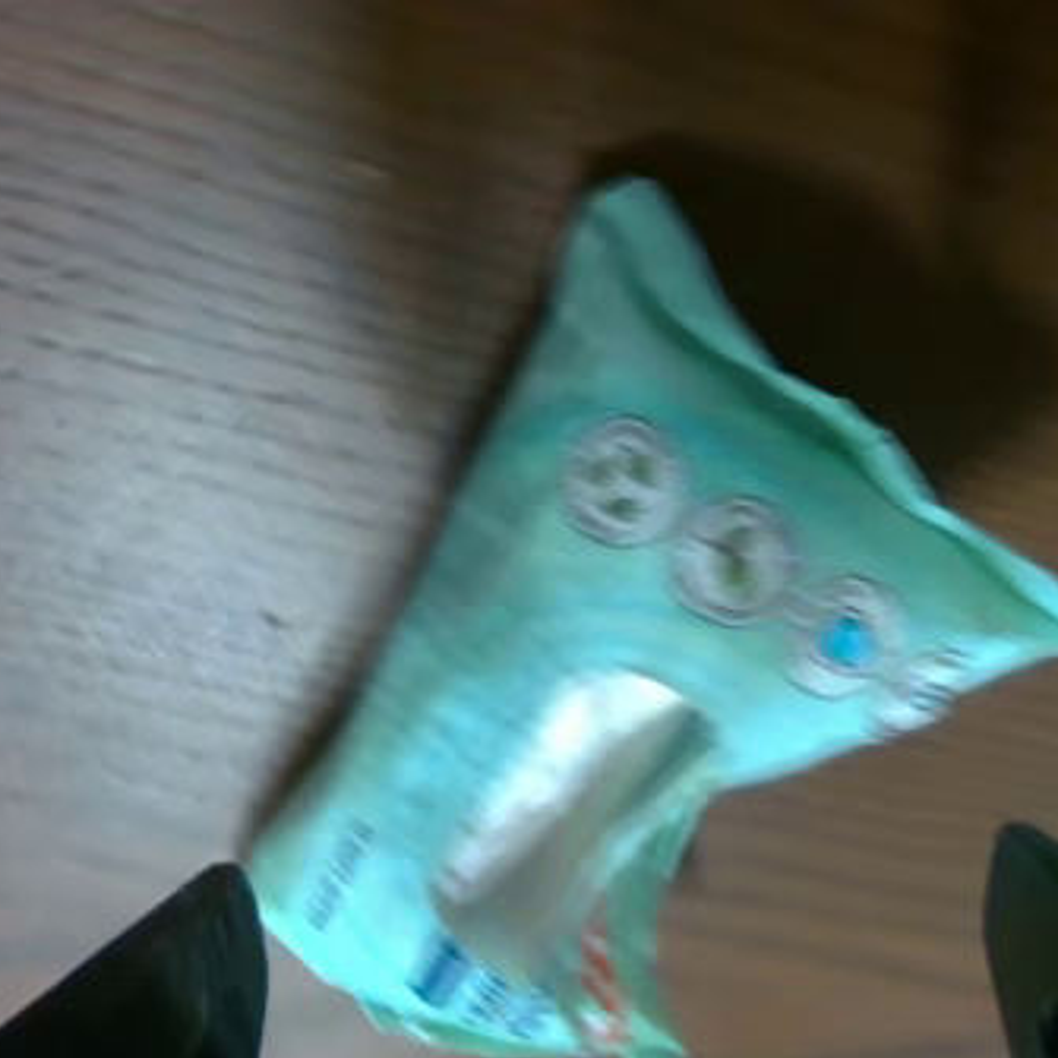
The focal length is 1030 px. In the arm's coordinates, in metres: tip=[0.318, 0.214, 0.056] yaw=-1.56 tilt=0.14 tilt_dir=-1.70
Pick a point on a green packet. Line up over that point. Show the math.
Green packet: pixel (715, 604)
Where the gripper would land: (562, 747)
Gap right in the image ≈ 0.017 m
Gap up in the image ≈ 0.020 m
Image right, in the arm's axes = (cos(yaw), sin(yaw)) = (cos(-1.56), sin(-1.56)) = (0.011, -1.000)
Image up, in the arm's axes = (-sin(yaw), cos(yaw)) = (1.000, 0.011)
Move = gap right · image right + gap up · image up = 0.017 · (0.011, -1.000) + 0.020 · (1.000, 0.011) = (0.020, -0.017) m
New position = tip + move = (0.318, 0.214) + (0.020, -0.017) = (0.338, 0.197) m
Length of the move = √(0.020² + (-0.017)²) = 0.026 m
Already lined up (within 0.02 m)? 0.026 ≥ 0.02, so no
